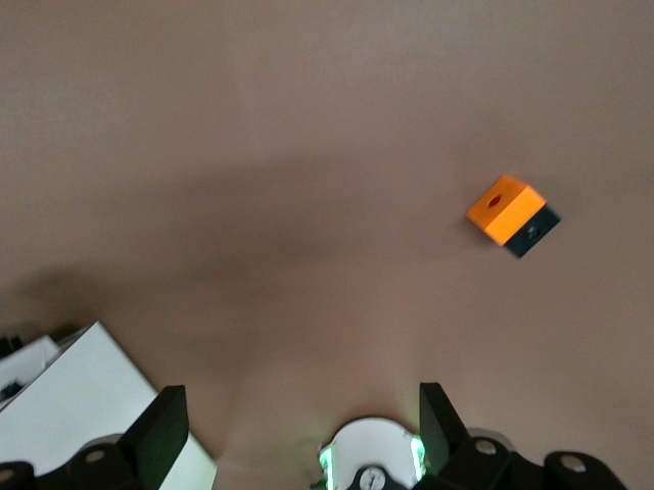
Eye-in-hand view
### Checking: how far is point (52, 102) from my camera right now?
20.0 inches

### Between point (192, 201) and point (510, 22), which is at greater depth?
point (192, 201)

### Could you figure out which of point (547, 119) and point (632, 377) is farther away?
point (632, 377)

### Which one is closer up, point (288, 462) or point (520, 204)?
point (520, 204)

